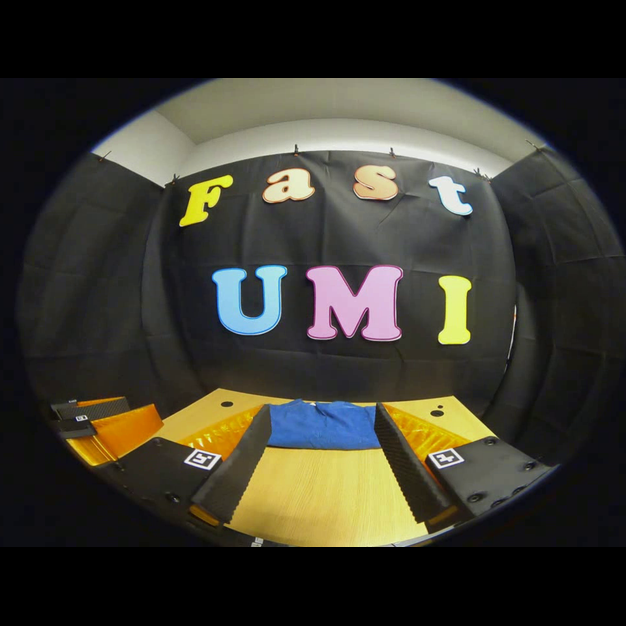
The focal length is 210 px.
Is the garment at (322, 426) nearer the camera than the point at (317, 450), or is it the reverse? The point at (317, 450) is in front.
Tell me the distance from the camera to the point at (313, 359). Approximately 32.4 inches.
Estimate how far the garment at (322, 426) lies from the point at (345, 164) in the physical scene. I'd say 48.5 inches.
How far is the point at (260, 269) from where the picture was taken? Around 32.0 inches.
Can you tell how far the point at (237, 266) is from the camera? I'd say 32.4 inches.
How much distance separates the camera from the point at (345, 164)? I'd say 28.8 inches.
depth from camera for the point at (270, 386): Around 34.1 inches.
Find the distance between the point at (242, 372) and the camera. Maybe 34.6 inches.
